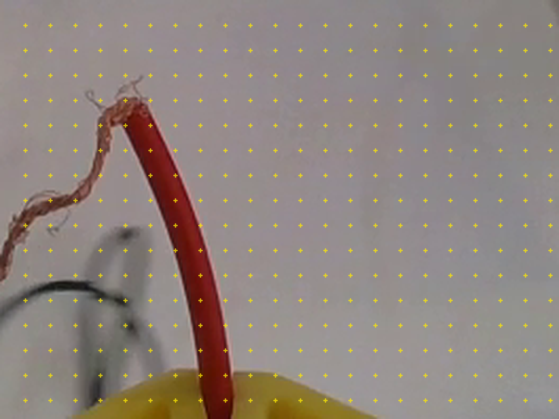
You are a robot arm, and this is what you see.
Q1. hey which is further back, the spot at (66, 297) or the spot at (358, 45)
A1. The spot at (358, 45)

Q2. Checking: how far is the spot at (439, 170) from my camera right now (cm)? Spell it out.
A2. Forty-four centimetres

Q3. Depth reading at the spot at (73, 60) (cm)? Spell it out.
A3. Twenty-nine centimetres

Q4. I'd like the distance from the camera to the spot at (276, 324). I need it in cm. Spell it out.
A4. Thirty-three centimetres

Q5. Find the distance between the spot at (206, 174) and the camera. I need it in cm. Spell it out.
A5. Thirty-three centimetres

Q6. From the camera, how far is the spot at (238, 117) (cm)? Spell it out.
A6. Thirty-four centimetres

